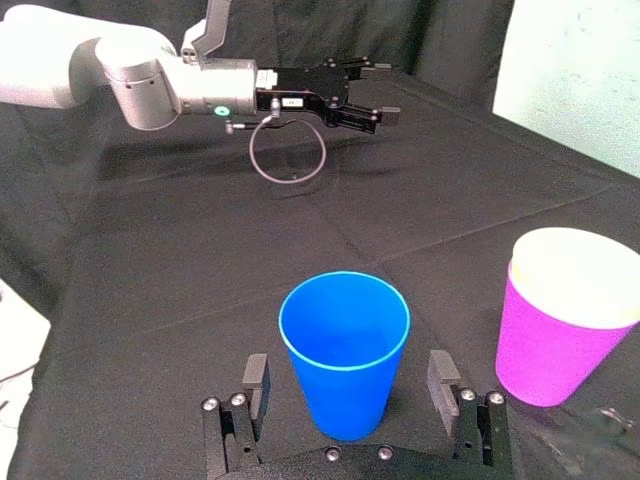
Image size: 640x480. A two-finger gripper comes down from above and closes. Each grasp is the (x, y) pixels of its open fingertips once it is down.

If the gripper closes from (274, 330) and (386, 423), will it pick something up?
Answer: Yes

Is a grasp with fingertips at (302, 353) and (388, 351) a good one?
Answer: No

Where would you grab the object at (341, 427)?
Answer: [[265, 353], [426, 351]]

